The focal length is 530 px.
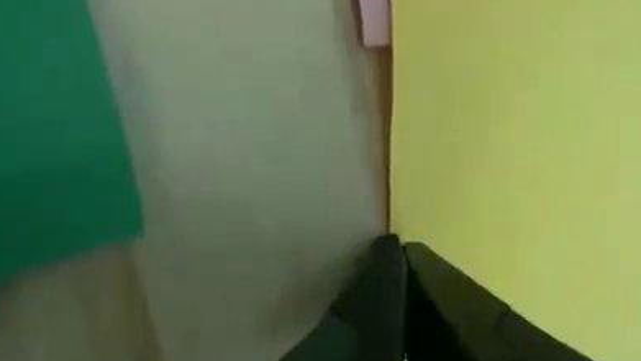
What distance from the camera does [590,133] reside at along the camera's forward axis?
0.14 metres

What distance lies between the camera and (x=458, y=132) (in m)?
0.12

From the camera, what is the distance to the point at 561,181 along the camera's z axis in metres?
0.14

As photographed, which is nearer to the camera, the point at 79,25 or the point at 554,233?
the point at 79,25

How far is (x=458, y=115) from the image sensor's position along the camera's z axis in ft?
0.38

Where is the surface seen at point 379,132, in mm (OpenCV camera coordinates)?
(12, -9, 104)

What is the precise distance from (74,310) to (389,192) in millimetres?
59

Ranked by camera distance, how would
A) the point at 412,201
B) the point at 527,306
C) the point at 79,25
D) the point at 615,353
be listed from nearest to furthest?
the point at 79,25 < the point at 412,201 < the point at 527,306 < the point at 615,353

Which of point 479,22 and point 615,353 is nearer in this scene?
point 479,22

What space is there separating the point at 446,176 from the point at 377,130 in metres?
0.02

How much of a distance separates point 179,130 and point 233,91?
11mm

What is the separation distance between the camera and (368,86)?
0.332 feet

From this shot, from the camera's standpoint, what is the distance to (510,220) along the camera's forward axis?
0.425ft

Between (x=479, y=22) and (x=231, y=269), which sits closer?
(x=231, y=269)

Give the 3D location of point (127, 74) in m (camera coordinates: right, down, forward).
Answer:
(-0.028, -0.015, 0.078)

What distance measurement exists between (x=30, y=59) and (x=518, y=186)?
0.349ft

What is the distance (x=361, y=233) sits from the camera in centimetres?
10.4

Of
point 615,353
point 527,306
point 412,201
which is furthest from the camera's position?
point 615,353

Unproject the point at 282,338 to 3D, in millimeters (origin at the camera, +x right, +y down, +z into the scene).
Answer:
(-7, 28, 97)

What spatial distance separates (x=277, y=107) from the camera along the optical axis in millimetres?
91

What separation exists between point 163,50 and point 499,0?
7.8cm

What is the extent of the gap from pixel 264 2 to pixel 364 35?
21 millimetres

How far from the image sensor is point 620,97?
0.15m
